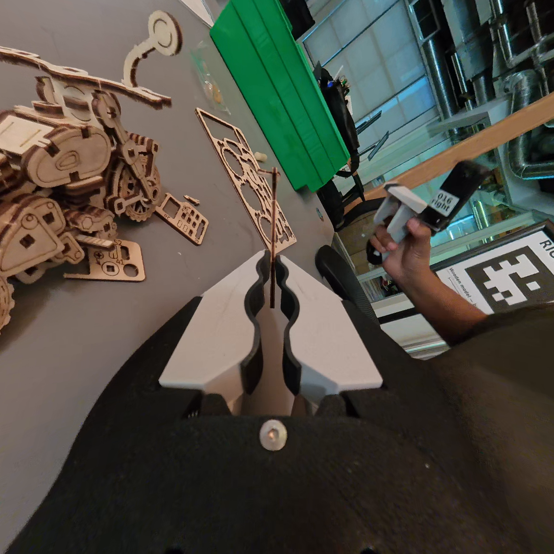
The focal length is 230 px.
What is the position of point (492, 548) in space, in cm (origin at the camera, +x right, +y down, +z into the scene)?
(3.5, 4.4, 3.7)

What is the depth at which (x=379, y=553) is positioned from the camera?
3.7 centimetres

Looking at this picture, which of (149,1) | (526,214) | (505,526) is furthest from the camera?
(526,214)

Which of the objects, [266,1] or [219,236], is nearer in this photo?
[219,236]

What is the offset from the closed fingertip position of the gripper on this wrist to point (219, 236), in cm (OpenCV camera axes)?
(-4.7, -1.9, 3.8)

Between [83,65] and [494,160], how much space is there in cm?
552.3

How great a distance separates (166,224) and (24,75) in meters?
0.09

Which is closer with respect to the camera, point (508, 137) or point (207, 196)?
point (207, 196)

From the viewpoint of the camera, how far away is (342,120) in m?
1.38

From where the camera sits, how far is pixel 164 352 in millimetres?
73

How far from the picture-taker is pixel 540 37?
2544 millimetres

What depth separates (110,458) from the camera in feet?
0.16

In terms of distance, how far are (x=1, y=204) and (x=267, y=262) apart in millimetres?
97

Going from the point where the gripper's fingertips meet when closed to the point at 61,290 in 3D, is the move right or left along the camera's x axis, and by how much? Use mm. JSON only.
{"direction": "left", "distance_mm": 86}

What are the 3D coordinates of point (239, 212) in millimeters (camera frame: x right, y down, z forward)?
(-37, -64, 231)

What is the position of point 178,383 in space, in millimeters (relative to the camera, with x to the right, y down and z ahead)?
(-27, 29, 64)

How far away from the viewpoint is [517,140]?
2.83 meters

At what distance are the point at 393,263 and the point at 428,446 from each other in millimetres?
386

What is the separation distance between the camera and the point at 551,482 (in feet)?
0.44

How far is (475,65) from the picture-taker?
352.2cm

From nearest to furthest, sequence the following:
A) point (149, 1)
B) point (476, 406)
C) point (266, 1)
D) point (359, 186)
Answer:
point (476, 406) → point (149, 1) → point (266, 1) → point (359, 186)

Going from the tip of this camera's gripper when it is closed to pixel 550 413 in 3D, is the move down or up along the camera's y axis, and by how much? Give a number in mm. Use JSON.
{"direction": "down", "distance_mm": 111}

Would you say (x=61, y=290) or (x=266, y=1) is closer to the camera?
(x=61, y=290)

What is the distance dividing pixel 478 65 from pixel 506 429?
5.52 meters

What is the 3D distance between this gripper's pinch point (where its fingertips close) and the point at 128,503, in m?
0.13

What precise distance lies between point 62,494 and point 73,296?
0.243 ft

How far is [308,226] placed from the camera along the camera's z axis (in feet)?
1.36
